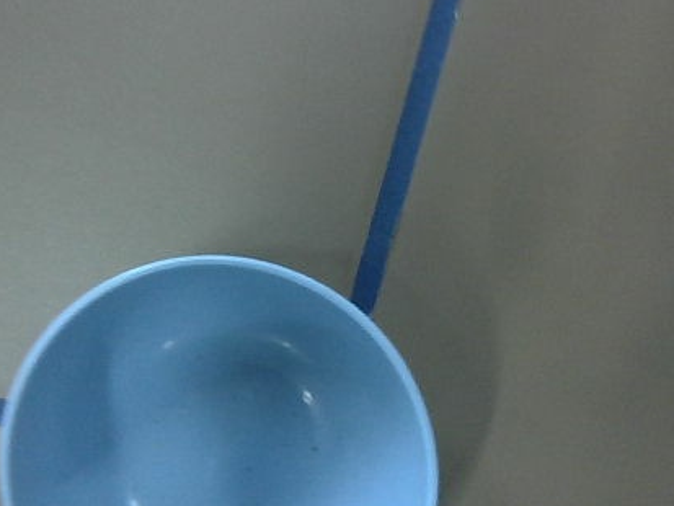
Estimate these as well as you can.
Input: Tell me how far into the scene pixel (x=95, y=226) sits, measured from the camera. I need it in inches. Round it. Tell me briefly.
Output: Estimated at 12 inches.
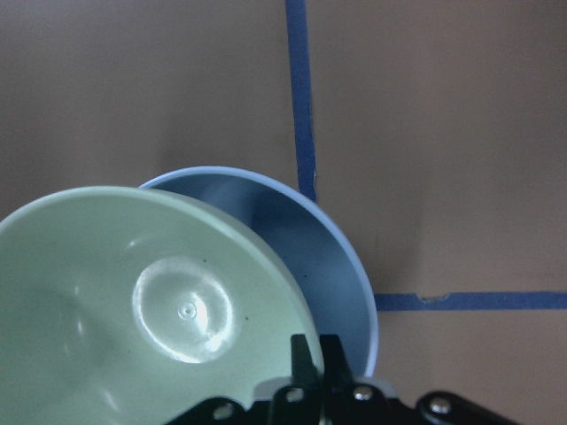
Input: Tell me how far into the scene pixel (x=372, y=244) sits, measured from the camera. I need it in inches. Round it. Tell me briefly.
Output: Estimated at 9 inches.
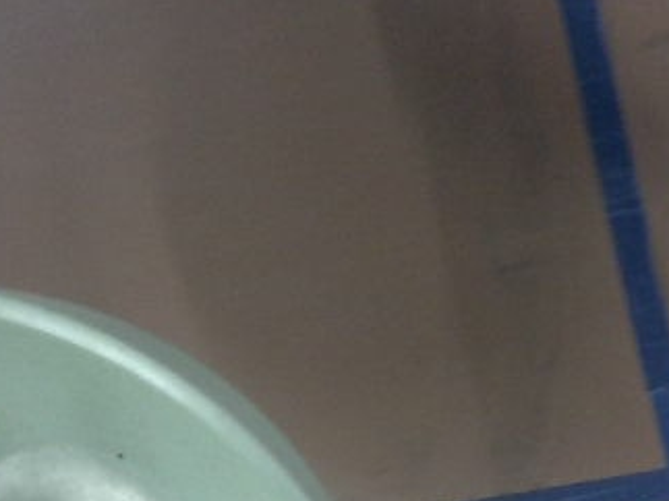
Input: Tell me how far into the scene pixel (x=398, y=483) sits, measured from the camera. I need it in inches. Round it. Tell me briefly.
Output: Estimated at 11 inches.
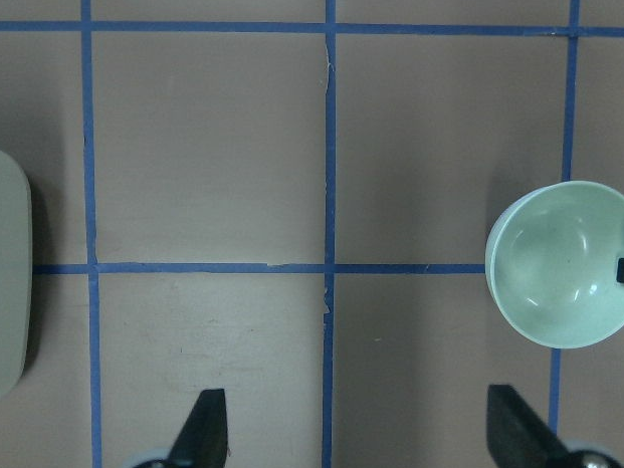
Input: Tell me how far into the scene pixel (x=178, y=372) sits, measured from the camera. I need it in inches. Round it. Tell me briefly.
Output: Estimated at 19 inches.
